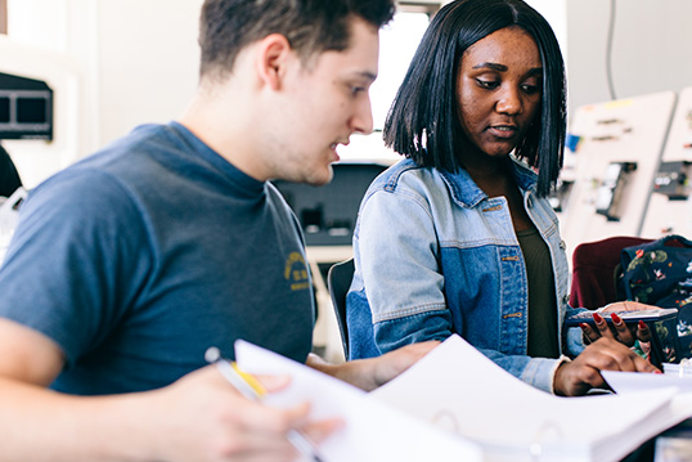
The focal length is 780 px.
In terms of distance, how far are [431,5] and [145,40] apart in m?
1.99

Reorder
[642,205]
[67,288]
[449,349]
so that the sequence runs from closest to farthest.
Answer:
[67,288]
[449,349]
[642,205]

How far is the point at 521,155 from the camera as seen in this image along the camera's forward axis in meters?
1.57

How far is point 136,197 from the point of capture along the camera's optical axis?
2.47 feet

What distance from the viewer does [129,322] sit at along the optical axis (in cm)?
78

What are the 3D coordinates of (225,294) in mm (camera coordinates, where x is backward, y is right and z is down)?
(-821, -126, 66)

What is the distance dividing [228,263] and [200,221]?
2.1 inches

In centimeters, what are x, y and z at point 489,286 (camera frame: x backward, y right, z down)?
(-131, 24, 9)

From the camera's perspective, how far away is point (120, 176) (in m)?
0.76

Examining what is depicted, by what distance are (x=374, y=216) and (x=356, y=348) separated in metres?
0.23

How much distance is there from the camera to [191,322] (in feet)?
2.62

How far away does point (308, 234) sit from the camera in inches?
191

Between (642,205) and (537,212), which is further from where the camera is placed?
(642,205)

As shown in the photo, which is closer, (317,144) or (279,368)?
(279,368)

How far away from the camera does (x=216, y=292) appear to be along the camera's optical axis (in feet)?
2.66

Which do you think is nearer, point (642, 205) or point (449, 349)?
point (449, 349)

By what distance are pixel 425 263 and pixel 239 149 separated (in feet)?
1.55

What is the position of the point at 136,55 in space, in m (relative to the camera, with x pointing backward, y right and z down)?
(-4.93, -1.31, -1.10)

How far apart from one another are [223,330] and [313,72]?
290 mm

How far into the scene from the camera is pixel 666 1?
3968 millimetres

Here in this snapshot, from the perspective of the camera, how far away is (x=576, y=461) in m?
0.62

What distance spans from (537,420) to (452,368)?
0.34 feet

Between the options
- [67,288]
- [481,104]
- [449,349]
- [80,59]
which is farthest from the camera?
[80,59]
